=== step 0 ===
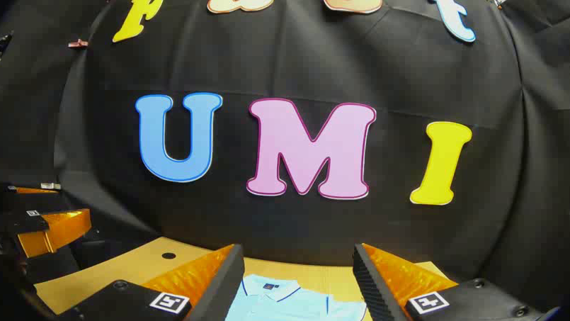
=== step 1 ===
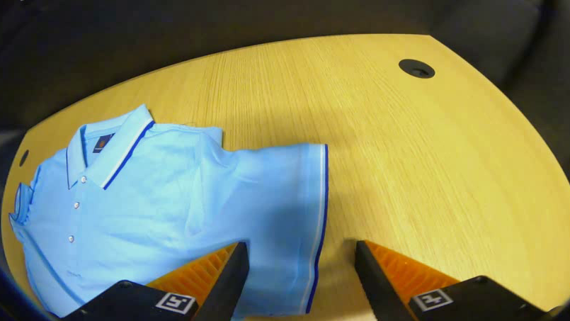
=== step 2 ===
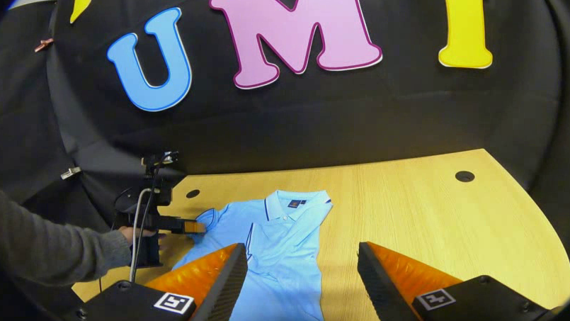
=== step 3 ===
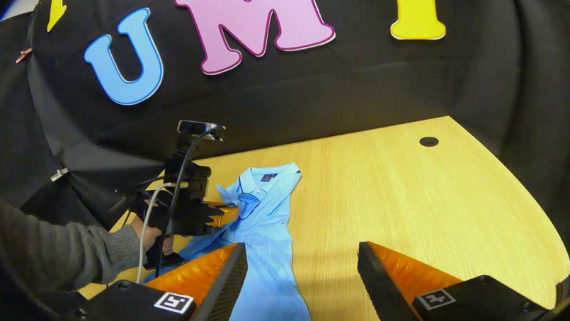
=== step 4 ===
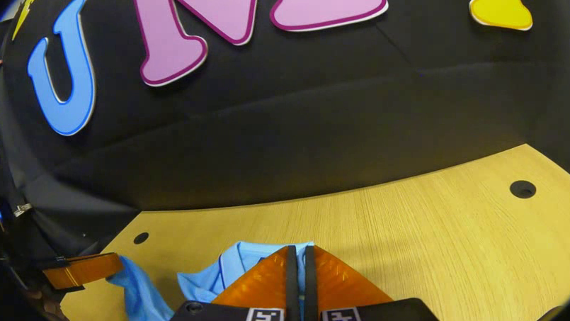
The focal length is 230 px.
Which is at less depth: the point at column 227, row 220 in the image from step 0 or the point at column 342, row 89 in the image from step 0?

the point at column 342, row 89 in the image from step 0

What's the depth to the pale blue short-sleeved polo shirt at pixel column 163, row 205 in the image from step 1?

approx. 7.0 inches

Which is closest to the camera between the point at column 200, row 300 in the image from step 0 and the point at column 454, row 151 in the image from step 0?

the point at column 200, row 300 in the image from step 0

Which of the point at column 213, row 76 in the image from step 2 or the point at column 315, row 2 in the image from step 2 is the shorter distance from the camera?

the point at column 315, row 2 in the image from step 2

